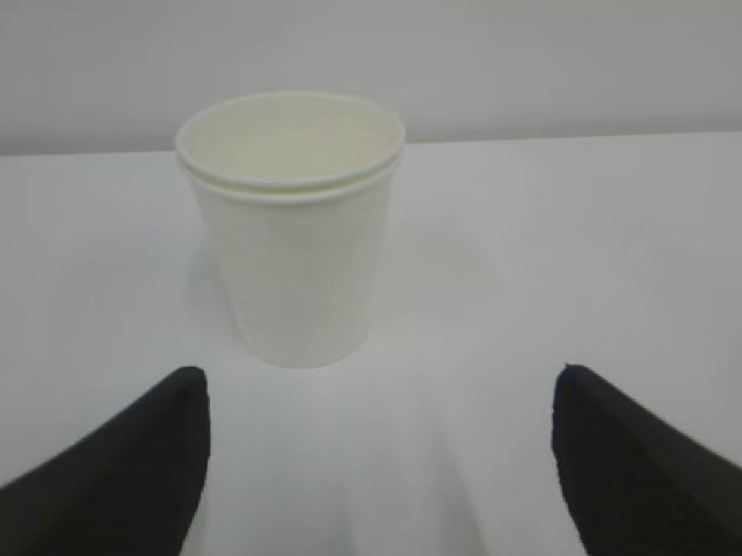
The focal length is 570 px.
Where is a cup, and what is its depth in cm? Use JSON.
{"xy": [292, 232], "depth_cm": 16.9}
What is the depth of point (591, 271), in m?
0.27
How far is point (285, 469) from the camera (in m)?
0.18
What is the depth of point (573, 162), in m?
0.36
